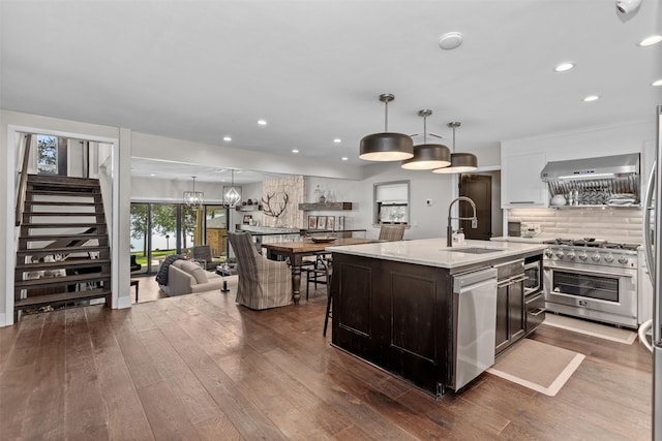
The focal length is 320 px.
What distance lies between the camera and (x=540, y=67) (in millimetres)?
2529

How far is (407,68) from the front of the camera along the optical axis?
2543mm

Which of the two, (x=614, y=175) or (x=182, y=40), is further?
(x=614, y=175)

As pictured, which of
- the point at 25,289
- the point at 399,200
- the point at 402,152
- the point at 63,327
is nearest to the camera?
the point at 402,152

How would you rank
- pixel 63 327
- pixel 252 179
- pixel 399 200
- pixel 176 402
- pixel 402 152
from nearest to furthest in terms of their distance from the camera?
pixel 176 402, pixel 402 152, pixel 63 327, pixel 399 200, pixel 252 179

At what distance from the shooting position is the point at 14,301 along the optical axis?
12.6 ft

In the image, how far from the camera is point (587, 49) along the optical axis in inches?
88.4

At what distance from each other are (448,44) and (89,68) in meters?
2.79

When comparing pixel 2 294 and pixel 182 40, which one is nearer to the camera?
pixel 182 40

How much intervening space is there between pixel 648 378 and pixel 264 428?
2916 mm

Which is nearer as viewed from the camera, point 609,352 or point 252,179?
point 609,352

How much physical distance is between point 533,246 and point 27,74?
16.1ft

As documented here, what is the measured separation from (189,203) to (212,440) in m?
8.39

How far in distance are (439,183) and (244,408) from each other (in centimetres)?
532

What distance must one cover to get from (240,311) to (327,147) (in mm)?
3063

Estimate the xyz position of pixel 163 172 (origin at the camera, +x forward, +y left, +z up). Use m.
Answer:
(8.55, 4.46, 1.27)

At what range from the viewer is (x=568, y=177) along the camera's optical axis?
420 centimetres

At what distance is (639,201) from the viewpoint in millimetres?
3844

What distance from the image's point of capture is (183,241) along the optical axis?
34.4 feet

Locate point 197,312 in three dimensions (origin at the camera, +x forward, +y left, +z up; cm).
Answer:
(411, 172, -118)

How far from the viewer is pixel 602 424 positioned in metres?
1.95

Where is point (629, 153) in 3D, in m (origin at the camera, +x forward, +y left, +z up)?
(3.88, -3.62, 0.82)

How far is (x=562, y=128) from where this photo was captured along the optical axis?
13.8ft
